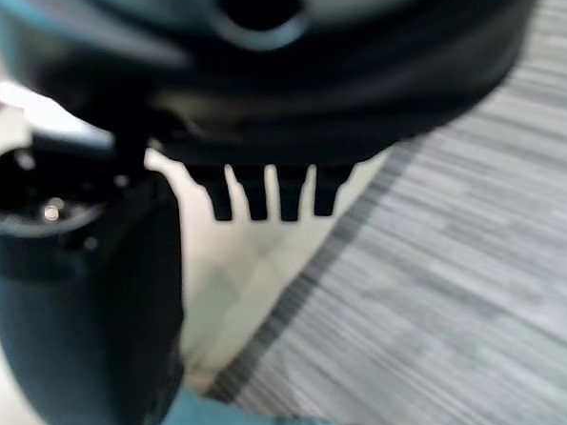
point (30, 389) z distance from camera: 4 in.
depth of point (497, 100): 28 in.
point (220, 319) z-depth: 16 in.
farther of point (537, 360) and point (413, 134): Point (537, 360).
